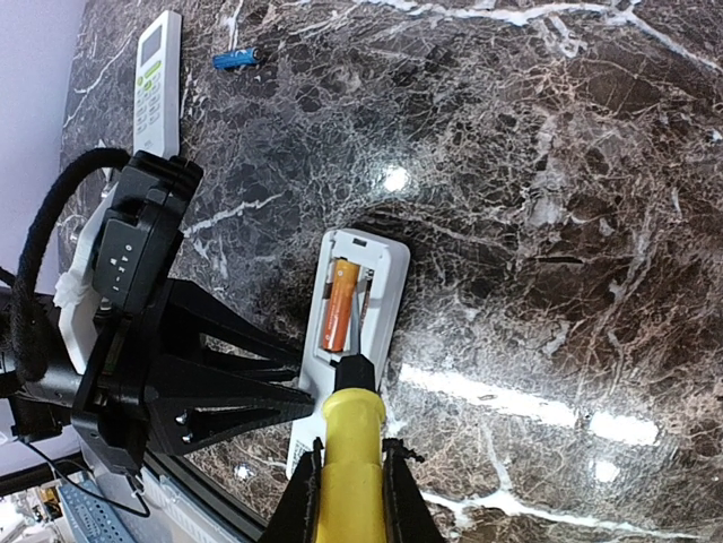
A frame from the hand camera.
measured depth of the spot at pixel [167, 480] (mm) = 351
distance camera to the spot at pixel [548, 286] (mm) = 136
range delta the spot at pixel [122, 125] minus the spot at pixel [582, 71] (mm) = 212
